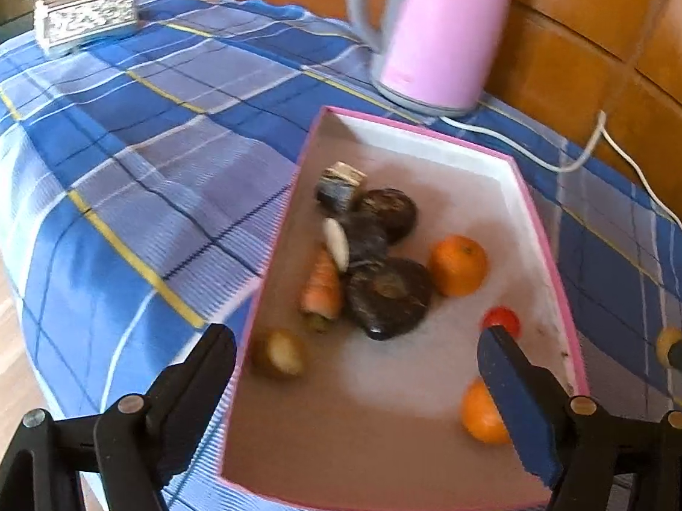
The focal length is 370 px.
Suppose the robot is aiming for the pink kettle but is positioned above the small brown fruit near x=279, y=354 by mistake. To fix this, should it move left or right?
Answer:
right
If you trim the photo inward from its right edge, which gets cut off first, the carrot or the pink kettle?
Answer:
the pink kettle
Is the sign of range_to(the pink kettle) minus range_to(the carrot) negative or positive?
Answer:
positive
